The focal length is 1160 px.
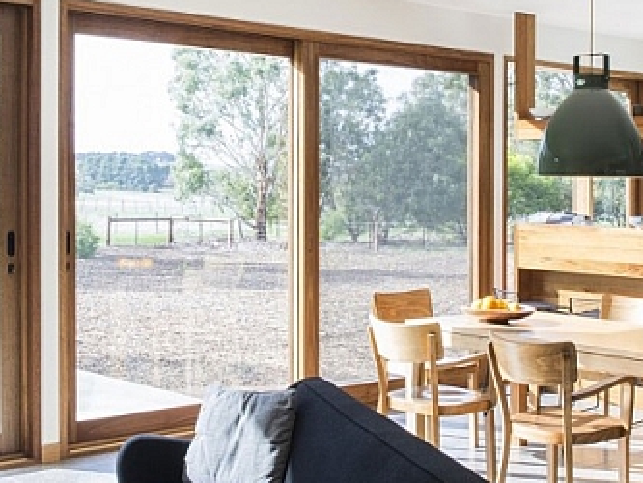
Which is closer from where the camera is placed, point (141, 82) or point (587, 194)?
point (141, 82)

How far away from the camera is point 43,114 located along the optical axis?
5.68m

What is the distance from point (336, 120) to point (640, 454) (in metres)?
2.63

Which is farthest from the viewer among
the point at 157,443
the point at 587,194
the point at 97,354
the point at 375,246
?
the point at 587,194

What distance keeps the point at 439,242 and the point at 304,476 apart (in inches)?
173

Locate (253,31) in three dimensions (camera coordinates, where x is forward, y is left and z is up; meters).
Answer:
(6.61, 0.39, 1.20)

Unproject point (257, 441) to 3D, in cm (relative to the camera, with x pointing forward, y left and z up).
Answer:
(380, 20, -64)

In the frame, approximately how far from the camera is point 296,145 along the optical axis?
22.8ft

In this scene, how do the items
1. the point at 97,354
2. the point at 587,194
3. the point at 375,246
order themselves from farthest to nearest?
the point at 587,194
the point at 375,246
the point at 97,354

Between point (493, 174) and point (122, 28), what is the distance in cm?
303

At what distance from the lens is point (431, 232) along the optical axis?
7755 mm

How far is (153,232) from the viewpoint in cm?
631

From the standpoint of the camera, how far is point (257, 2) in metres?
6.56

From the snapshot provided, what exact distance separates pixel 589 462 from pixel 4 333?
3.00 meters

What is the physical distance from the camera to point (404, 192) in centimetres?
758

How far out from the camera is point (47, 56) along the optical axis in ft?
18.6

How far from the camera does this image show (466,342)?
18.0 ft

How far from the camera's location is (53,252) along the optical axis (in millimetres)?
5781

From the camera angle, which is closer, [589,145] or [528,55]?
[589,145]

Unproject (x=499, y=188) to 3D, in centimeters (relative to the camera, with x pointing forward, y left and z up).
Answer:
(805, -123, 37)

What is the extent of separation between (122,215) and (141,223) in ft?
0.44

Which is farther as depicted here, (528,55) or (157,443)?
(528,55)

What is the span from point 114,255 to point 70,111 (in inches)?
32.2
